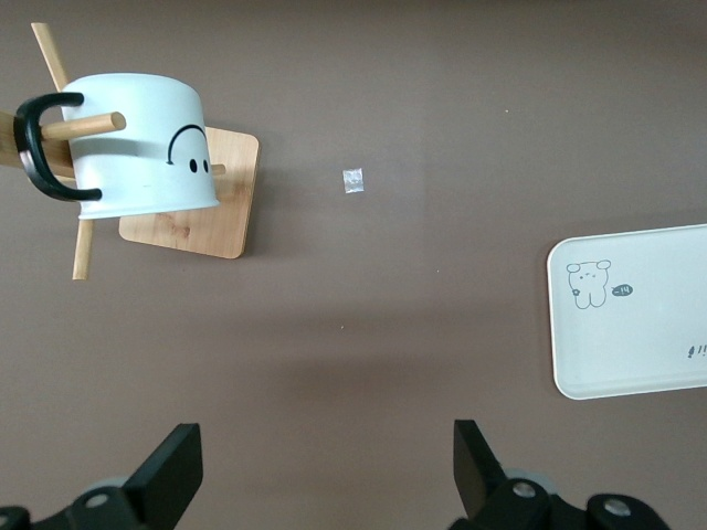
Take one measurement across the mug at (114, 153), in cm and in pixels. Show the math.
True size ~ 8.6 cm
Opposite edges: (106, 74), (121, 215)
Apparent size = sqrt((121 - 106)**2 + (215 - 74)**2) = 142 px
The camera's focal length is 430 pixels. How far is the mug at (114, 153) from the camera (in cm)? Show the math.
Distance from the camera = focal length * true size / apparent size = 430 * 8.6 / 142 = 26.0 cm
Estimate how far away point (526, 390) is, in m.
0.580
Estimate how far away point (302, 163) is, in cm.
55.1
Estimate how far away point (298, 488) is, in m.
0.590
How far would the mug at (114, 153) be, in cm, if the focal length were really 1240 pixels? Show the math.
Distance from the camera = focal length * true size / apparent size = 1240 * 8.6 / 142 = 75.1 cm
